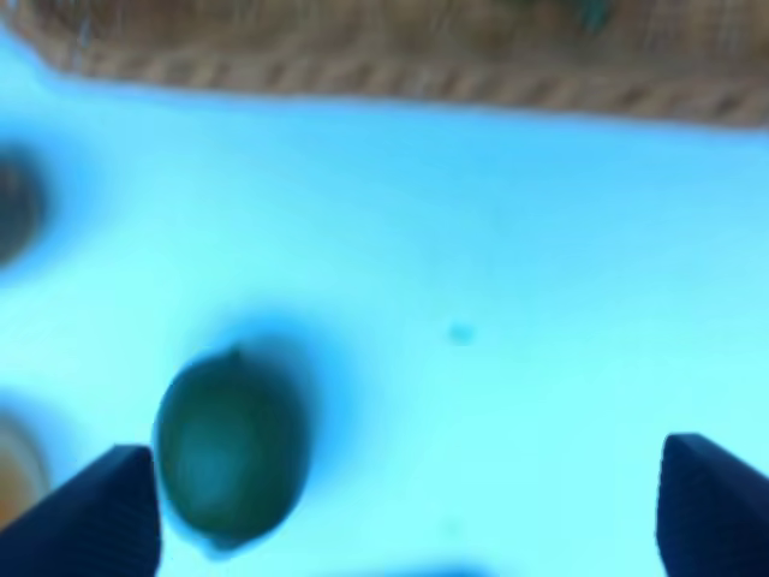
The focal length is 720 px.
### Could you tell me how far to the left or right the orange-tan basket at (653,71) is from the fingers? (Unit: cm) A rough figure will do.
8 to the right

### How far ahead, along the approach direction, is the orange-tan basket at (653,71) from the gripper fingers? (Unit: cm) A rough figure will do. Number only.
13

